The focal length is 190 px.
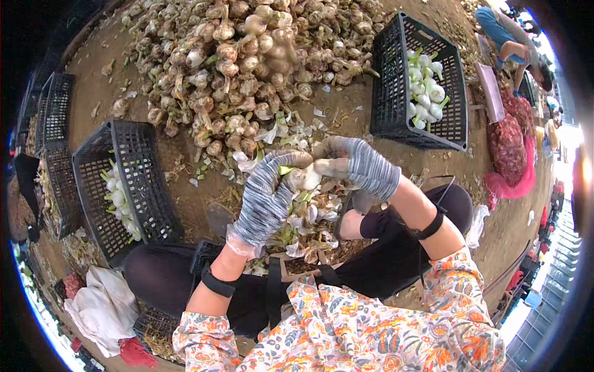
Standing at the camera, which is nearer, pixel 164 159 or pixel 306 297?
pixel 306 297

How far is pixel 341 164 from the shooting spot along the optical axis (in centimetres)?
24.2

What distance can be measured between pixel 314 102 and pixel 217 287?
588 mm

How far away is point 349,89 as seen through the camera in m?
0.590

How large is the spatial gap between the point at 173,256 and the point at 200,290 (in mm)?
108

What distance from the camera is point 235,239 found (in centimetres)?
23.5

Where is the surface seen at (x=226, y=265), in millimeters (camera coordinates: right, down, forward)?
(-97, 106, 237)

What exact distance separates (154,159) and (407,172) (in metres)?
0.958

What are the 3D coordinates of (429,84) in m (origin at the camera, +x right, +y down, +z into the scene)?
(0.487, -0.381, 0.490)

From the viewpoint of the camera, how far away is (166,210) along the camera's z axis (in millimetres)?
548

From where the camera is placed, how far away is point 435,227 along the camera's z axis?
237mm

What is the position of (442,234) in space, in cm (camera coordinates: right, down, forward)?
(24.2, 7.6, 23.7)

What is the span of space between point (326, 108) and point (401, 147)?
0.331m

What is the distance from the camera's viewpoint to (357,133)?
0.617 m

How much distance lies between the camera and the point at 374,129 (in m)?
0.608

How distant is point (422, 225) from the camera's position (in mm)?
246

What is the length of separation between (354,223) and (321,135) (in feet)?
0.999

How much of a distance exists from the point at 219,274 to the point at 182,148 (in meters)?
0.521

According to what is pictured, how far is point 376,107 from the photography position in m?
0.586
